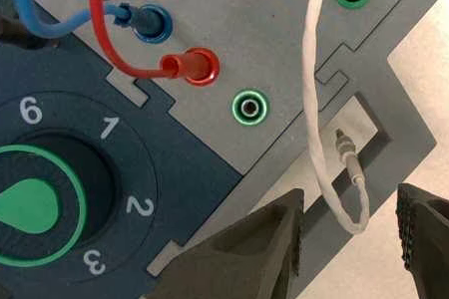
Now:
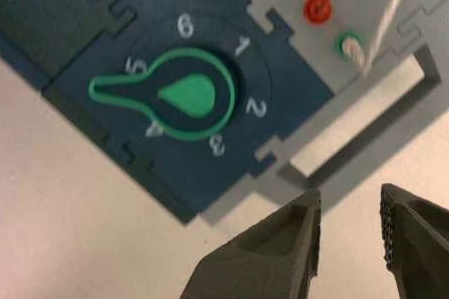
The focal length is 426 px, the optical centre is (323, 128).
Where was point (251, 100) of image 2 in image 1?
[132, 196]
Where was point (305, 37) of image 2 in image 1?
[191, 104]
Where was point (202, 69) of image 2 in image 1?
[36, 169]
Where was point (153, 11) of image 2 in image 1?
out of view
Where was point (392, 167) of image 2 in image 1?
[373, 245]
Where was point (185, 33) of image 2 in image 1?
[31, 120]
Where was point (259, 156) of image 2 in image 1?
[154, 271]
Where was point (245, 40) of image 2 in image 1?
[113, 118]
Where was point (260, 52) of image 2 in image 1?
[135, 131]
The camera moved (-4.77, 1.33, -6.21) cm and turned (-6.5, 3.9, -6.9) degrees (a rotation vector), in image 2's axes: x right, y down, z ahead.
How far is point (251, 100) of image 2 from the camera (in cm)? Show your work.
In image 1: (132, 196)
Lens distortion: small
Without the rotation = (132, 196) rotated by (6.5, -3.9, 6.9) degrees = (94, 123)
Disparity in x = 94 - 251 = -157 px
Pixels from centre = 94 - 323 = -229 px
Depth = (focal length * move right - pixels from centre * move ahead) / disparity = (426 * (-4.77) - (-229) * (-6.21)) / (-157) = (-2032.02 - 1422.09) / (-157) = -3454.11 / (-157) = 22.0 cm
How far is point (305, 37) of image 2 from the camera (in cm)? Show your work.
In image 1: (191, 104)
Lens distortion: small
Without the rotation = (191, 104) rotated by (6.5, -3.9, 6.9) degrees = (163, 36)
Disparity in x = 163 - 305 = -142 px
Pixels from centre = 163 - 323 = -160 px
Depth = (focal length * move right - pixels from centre * move ahead) / disparity = (426 * (-4.77) - (-160) * (-6.21)) / (-142) = (-2032.02 - 993.6) / (-142) = -3025.62 / (-142) = 21.3 cm
